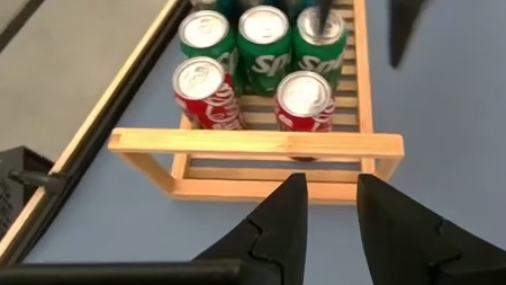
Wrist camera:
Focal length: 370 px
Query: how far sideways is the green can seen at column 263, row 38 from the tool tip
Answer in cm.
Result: left 5.0
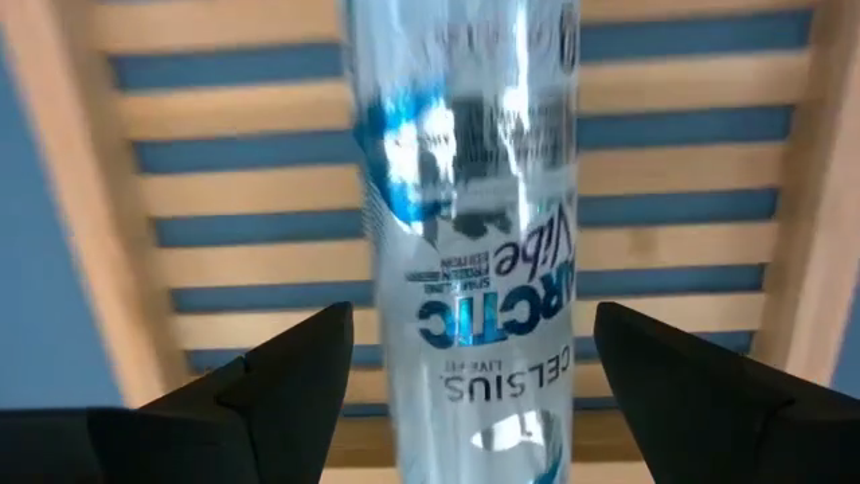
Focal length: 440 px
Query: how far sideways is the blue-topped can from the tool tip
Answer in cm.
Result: left 0.5
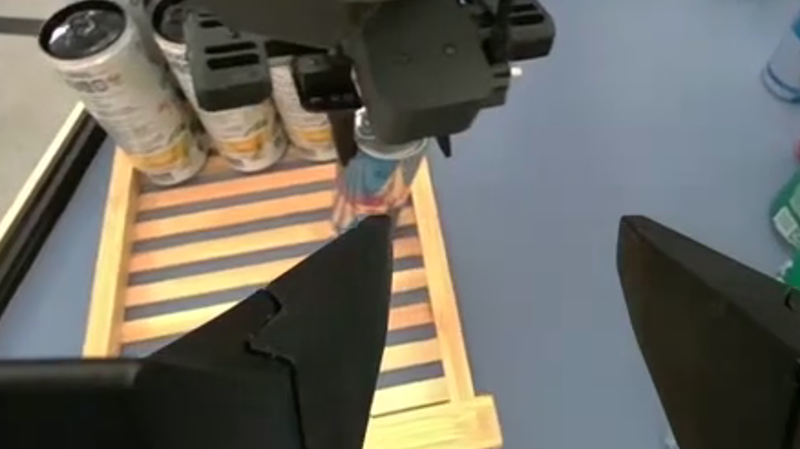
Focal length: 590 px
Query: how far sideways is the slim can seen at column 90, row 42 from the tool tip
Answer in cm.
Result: left 24.2
